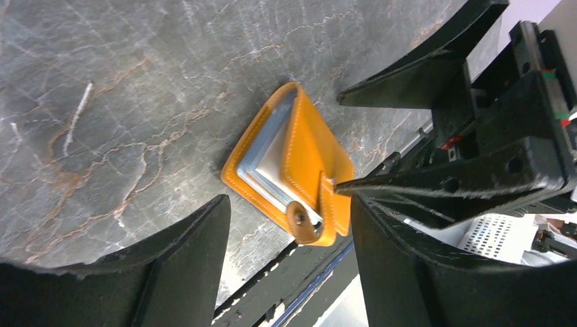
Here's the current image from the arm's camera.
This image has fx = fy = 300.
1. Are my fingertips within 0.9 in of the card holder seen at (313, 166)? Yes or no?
No
